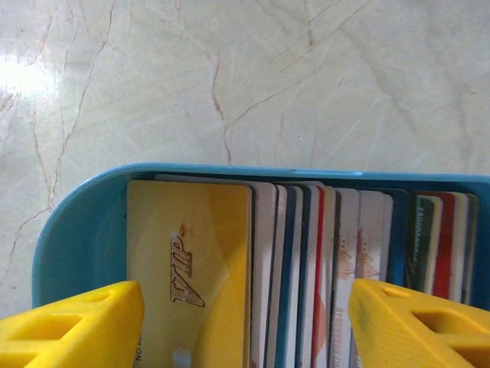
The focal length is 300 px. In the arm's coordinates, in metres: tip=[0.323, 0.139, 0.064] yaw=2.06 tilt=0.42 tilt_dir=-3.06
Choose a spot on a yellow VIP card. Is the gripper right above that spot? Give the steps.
Yellow VIP card: pixel (189, 231)
Where the gripper would land: (235, 271)
Gap right in the picture ~ -0.017 m
Gap up in the picture ~ 0.015 m
Picture right, in the arm's axes = (cos(yaw), sin(yaw)) = (cos(2.06), sin(2.06)) = (-0.470, 0.883)
Picture up, in the arm's axes = (-sin(yaw), cos(yaw)) = (-0.883, -0.470)
Move = gap right * picture right + gap up * picture up = -0.017 * (-0.470, 0.883) + 0.015 * (-0.883, -0.470) = (-0.005, -0.022) m
Goal = tip + move = (0.323, 0.139) + (-0.005, -0.022) = (0.318, 0.117) m
Length of the move = sqrt((-0.005)**2 + (-0.022)**2) = 0.023 m
Lined up (within 0.02 m)? 0.023 >= 0.02, so no
